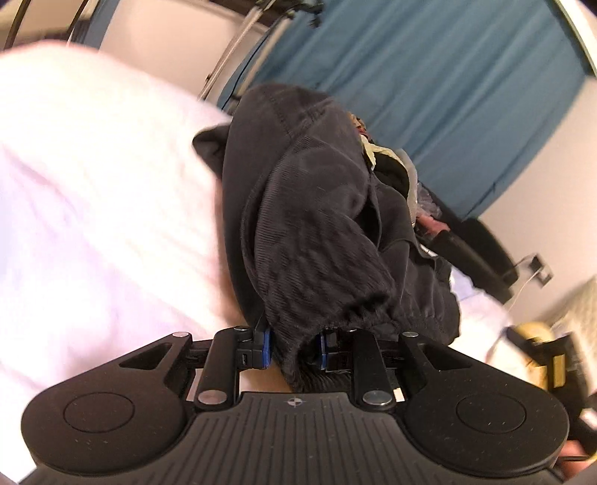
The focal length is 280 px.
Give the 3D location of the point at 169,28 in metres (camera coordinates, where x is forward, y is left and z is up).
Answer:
(1.024, 0.663, 1.182)

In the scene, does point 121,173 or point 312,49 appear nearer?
point 121,173

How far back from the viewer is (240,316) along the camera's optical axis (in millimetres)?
212

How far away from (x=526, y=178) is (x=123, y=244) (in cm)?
218.1

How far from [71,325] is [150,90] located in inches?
14.81

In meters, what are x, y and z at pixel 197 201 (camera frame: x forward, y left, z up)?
(0.266, 0.097, 0.050)

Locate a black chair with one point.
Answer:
(481, 250)

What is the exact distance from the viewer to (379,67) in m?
1.17

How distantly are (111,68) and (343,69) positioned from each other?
1.20 m

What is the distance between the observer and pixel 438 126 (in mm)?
1348

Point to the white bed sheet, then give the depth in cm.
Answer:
[93,205], 18.1 cm

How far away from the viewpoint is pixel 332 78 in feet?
3.99

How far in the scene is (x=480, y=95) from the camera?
116.9 centimetres

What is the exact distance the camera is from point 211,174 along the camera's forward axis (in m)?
0.31

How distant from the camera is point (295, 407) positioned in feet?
0.20

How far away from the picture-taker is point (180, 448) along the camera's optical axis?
0.04m

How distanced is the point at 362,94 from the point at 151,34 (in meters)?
1.22

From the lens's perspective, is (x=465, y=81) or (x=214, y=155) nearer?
(x=214, y=155)

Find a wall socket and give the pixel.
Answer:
(537, 269)

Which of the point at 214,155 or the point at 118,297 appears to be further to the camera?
the point at 214,155
